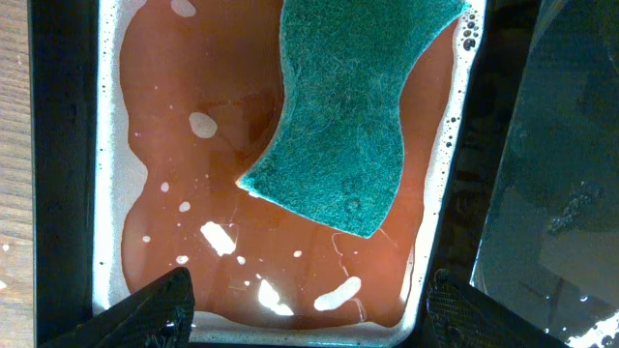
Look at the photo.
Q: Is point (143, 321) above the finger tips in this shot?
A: no
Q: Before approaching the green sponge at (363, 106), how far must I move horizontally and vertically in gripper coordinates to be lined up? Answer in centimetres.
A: right by 2.2 centimetres and up by 4.1 centimetres
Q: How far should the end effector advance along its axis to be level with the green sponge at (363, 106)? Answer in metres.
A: 0.057 metres
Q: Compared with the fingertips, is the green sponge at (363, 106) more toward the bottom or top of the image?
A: top
